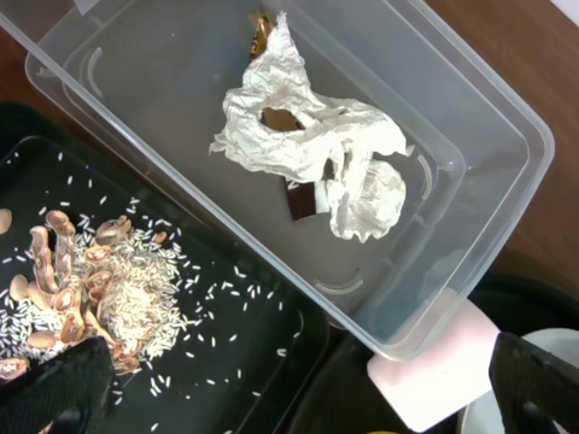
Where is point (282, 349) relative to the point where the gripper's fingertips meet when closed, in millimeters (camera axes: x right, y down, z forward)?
(-8, 67, 205)

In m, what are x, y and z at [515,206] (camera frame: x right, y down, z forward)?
(0.140, -0.006, 0.236)

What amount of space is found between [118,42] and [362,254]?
0.257m

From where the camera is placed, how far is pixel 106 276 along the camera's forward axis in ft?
0.916

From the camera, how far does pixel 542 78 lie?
389 mm

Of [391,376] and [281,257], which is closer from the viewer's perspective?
[391,376]

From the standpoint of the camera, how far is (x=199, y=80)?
0.318 metres

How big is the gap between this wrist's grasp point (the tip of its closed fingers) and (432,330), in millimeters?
141

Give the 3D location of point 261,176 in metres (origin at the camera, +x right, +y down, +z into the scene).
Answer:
(-0.022, -0.032, 0.315)

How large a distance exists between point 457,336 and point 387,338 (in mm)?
66

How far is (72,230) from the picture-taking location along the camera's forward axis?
0.283 m

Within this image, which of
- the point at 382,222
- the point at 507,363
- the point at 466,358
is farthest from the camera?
the point at 382,222

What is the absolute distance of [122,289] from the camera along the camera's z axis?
0.279m

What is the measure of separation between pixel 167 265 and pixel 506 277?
282 mm

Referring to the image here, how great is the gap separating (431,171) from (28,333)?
33.2 cm

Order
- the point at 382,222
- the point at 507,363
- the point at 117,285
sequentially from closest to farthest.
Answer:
the point at 507,363 < the point at 117,285 < the point at 382,222

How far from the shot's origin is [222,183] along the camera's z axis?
309mm

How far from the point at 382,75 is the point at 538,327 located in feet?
0.864

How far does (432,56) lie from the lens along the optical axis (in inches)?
10.61

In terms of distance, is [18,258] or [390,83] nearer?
[18,258]

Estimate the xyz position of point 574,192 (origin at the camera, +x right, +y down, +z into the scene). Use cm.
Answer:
(28.5, -2.5, 37.7)

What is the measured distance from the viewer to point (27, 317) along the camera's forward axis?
27.1 cm

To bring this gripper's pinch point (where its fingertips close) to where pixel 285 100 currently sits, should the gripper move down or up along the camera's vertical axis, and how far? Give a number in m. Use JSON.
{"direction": "up", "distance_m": 0.118}

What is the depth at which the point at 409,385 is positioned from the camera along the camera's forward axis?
0.268 metres

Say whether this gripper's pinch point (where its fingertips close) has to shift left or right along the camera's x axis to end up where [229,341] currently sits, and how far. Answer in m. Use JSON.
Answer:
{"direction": "left", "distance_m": 0.047}

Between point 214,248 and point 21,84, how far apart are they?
7.30 inches

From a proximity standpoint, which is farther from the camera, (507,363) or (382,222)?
(382,222)
